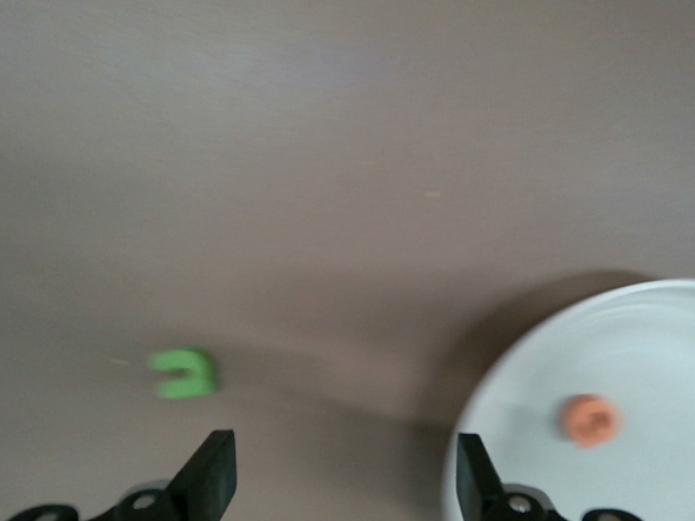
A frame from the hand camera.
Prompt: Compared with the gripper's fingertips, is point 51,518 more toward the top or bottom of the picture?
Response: Bottom.

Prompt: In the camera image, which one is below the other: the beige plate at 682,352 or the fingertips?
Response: The fingertips.

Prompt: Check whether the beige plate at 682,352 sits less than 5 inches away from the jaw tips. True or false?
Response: False.

